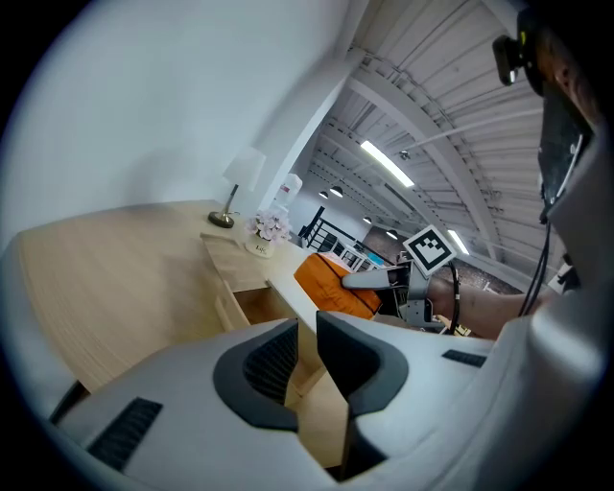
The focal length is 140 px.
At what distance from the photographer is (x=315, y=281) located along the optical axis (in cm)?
26.0

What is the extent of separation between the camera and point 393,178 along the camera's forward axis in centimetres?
304.4

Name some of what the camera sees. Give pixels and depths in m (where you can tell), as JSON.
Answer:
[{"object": "orange pack", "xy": [330, 283], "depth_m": 0.250}, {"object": "pale desk", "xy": [115, 279]}, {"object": "open wooden box", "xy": [252, 305], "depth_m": 0.320}, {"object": "lamp", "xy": [240, 182], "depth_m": 0.571}]

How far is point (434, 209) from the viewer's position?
9.940ft

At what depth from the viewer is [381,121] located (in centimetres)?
183.0

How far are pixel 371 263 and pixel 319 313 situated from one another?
3471mm

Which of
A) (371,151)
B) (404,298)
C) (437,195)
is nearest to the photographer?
(404,298)

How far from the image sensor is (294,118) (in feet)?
3.298

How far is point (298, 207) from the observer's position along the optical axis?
4.878 meters

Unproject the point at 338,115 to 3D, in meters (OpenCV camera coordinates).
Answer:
(0.588, -2.506, 2.257)

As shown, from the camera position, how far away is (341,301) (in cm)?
23.8

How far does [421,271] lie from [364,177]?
4.586 meters

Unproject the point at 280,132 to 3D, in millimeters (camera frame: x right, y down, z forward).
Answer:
(-230, -933, 1035)

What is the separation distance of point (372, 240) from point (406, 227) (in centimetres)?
119.6

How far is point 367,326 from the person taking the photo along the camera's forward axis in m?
0.077

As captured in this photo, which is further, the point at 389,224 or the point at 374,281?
the point at 389,224

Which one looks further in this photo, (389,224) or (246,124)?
(389,224)

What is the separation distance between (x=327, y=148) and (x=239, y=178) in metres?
4.136
